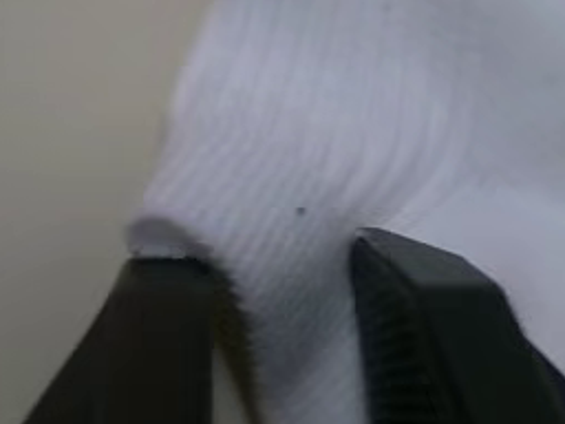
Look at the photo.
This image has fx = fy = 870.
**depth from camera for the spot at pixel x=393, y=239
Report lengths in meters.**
Roughly 0.09 meters.

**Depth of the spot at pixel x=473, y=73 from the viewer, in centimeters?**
About 11 centimeters from the camera.

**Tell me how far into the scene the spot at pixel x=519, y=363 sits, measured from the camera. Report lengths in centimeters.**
7 centimeters from the camera.

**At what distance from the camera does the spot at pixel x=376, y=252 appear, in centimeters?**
That's 9 centimeters.

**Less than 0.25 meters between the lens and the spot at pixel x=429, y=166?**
yep

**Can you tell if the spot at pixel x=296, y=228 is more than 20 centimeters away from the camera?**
nope

